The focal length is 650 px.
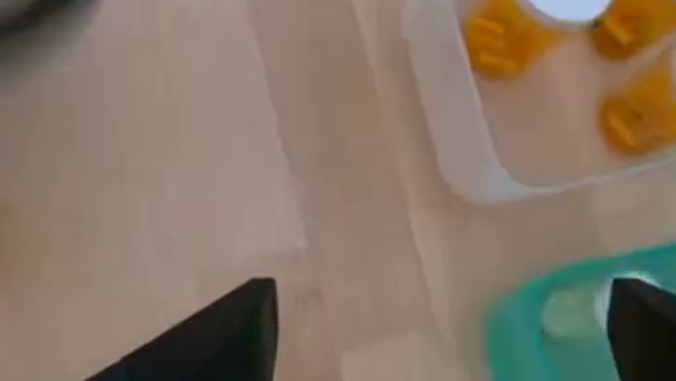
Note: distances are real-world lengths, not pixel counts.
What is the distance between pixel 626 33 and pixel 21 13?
0.883 feet

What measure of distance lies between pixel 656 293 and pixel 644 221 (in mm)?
247

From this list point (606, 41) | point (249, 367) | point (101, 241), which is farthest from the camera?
point (606, 41)

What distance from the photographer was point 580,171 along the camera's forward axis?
12.38 inches

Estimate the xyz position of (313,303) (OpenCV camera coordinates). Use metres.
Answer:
(-0.010, 0.048, 0.274)

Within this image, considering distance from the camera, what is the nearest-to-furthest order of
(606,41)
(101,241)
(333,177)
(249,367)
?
(249,367) → (101,241) → (333,177) → (606,41)

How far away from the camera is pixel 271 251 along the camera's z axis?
0.28 meters

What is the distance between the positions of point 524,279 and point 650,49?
0.14m

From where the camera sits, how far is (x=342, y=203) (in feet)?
0.94

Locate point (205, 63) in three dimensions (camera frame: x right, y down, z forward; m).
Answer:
(-0.057, -0.055, 0.288)

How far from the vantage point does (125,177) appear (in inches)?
10.62

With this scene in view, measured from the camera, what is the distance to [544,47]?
27.5 centimetres

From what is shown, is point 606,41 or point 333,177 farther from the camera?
point 606,41

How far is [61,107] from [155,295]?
0.09m

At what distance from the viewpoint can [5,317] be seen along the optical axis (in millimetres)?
249

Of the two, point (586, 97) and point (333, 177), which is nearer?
point (333, 177)

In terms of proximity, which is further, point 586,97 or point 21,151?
point 586,97

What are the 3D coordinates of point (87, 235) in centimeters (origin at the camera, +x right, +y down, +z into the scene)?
(-9.8, 1.8, 26.2)

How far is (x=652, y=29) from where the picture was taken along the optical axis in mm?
292

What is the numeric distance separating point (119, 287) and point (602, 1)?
8.75 inches

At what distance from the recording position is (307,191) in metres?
0.28

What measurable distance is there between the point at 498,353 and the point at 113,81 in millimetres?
201

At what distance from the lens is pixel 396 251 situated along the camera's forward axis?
287 millimetres
